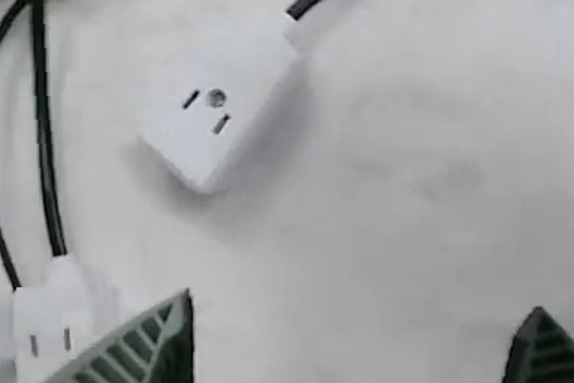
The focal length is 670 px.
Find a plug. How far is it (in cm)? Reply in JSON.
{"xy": [223, 93], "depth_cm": 19.5}
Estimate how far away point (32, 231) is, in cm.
24.0
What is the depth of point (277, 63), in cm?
19.2
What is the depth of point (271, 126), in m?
0.212
